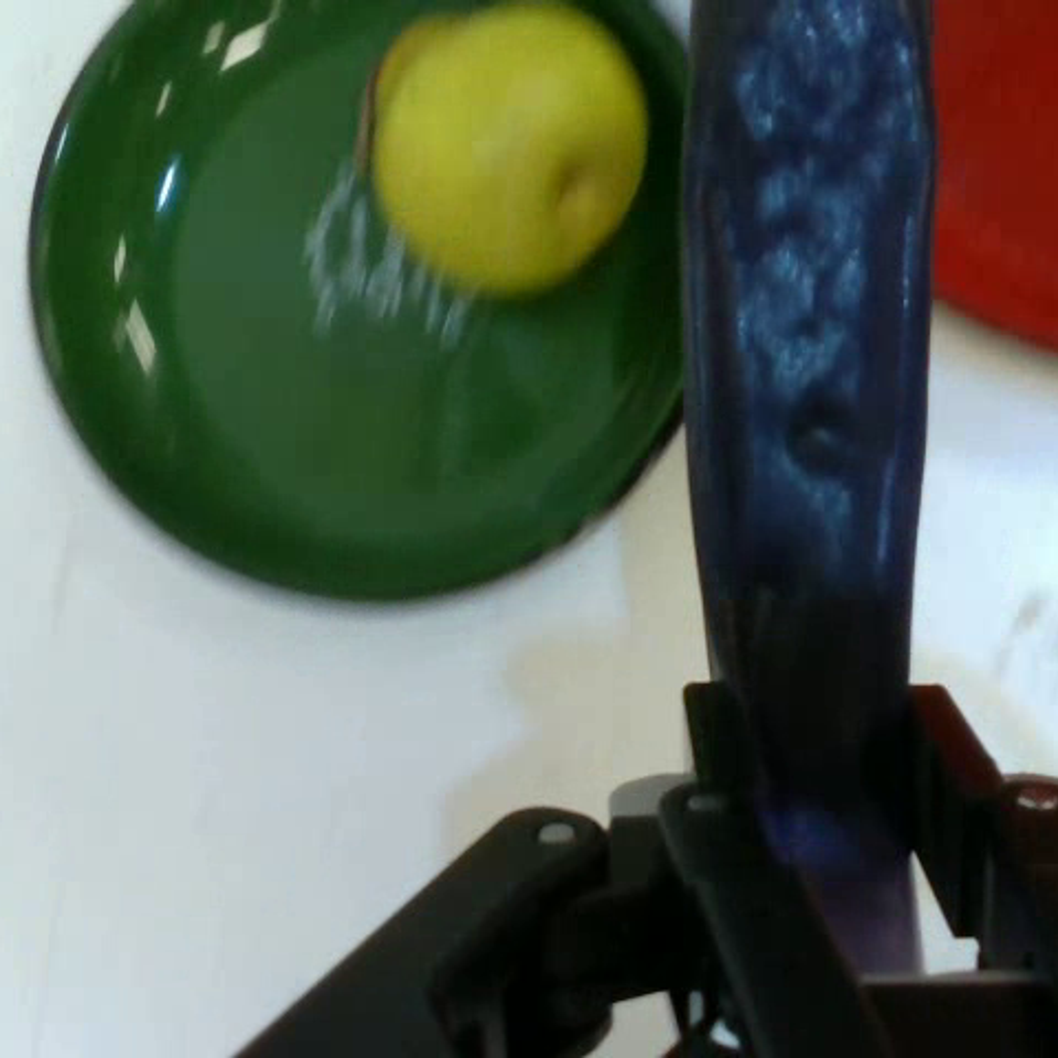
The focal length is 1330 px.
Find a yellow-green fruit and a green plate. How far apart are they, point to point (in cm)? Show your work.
Yellow-green fruit: pixel (512, 104), depth ≈ 35.0 cm
Green plate: pixel (360, 430), depth ≈ 42.3 cm
Offset in the image plane ≈ 9.6 cm
Depth offset = 42.3 - 35.0 = 7.3 cm
Distance = sqrt(offset in the image plane^2 + depth offset^2) = sqrt(9.6^2 + 7.3^2) = 12.1 cm
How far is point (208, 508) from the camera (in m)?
0.416
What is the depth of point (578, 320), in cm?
40.9
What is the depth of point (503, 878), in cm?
12.6
